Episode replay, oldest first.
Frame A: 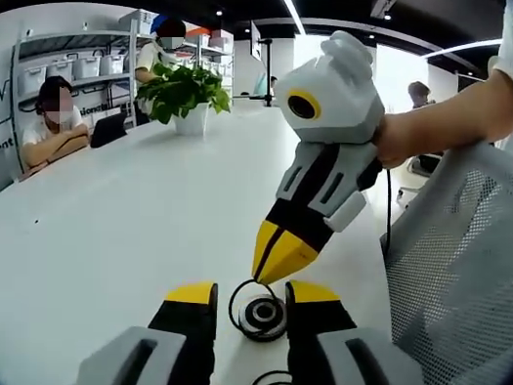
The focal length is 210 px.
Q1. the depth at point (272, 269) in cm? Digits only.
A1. 14.5

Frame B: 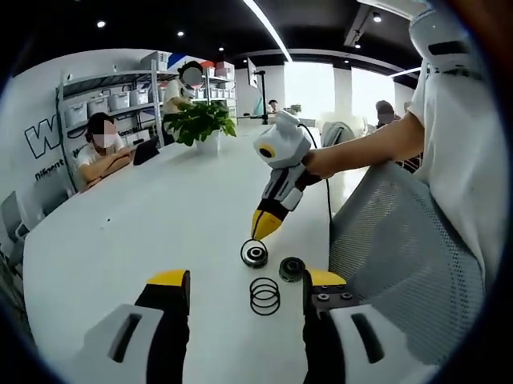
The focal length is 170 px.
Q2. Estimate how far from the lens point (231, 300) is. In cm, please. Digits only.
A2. 21.8

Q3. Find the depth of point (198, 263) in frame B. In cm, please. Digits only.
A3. 28.1

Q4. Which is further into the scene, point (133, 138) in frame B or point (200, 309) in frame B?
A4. point (133, 138) in frame B

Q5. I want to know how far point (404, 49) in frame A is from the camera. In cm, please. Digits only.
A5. 349.0

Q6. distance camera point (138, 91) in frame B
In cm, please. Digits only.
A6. 162.7

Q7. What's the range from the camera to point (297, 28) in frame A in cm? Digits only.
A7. 413.2

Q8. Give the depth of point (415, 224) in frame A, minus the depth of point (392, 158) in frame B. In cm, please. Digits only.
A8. -3.2

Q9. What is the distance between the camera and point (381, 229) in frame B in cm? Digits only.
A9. 21.1

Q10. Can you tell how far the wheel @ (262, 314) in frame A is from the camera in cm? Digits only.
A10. 14.9

